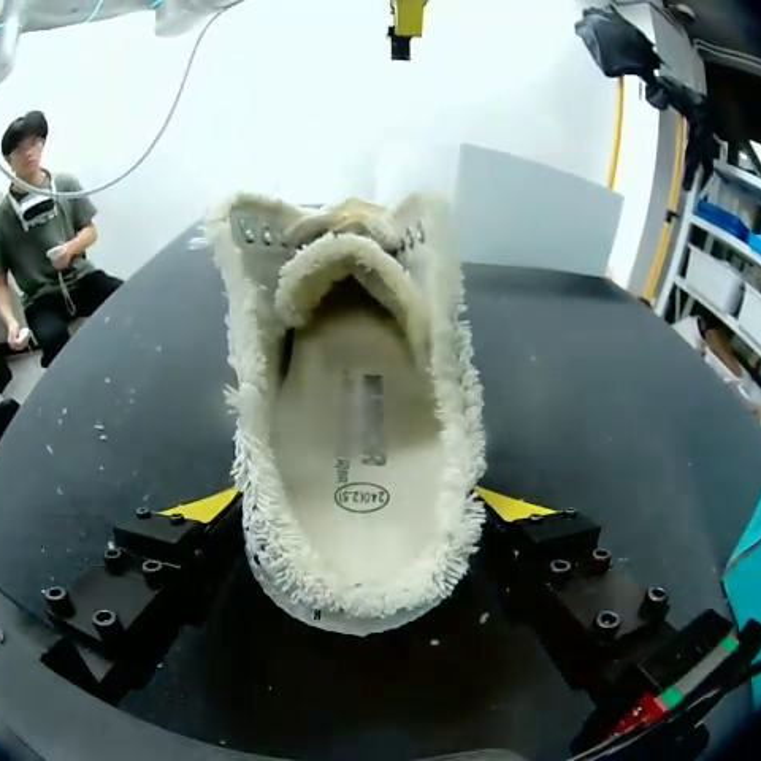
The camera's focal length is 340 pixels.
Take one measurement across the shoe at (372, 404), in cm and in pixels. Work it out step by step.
Real span ≈ 7.2 cm
Edges: (235, 422), (480, 391)
Span in the image = √((480 − 235)² + (422 − 391)²) = 247 px
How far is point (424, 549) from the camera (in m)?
0.082
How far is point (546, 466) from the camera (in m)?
0.139
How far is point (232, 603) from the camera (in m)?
0.088
